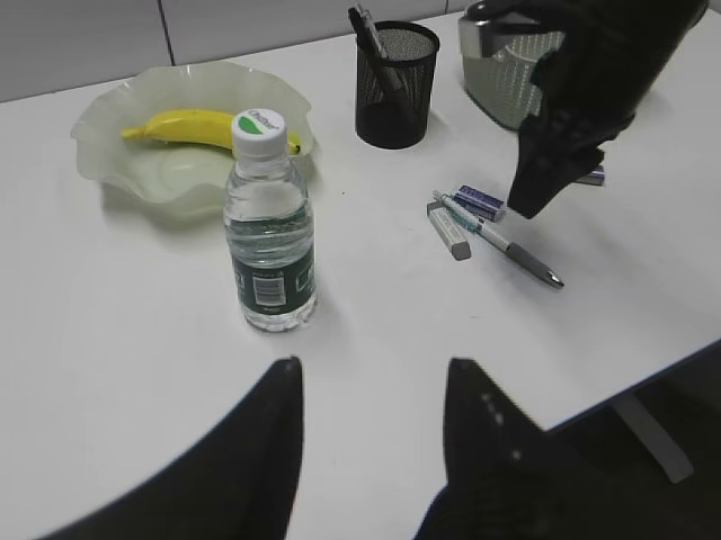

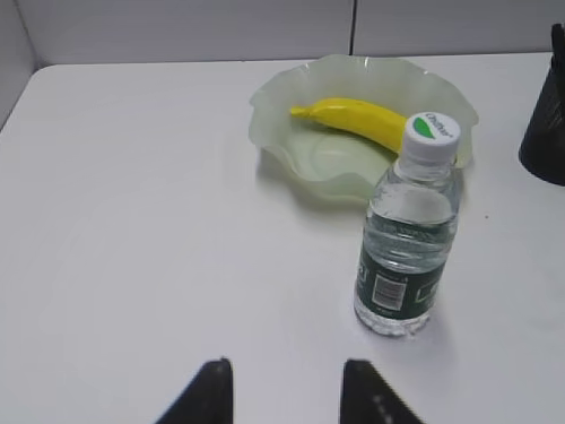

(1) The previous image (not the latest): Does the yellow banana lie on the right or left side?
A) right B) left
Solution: B) left
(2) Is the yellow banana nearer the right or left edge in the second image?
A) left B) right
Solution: B) right
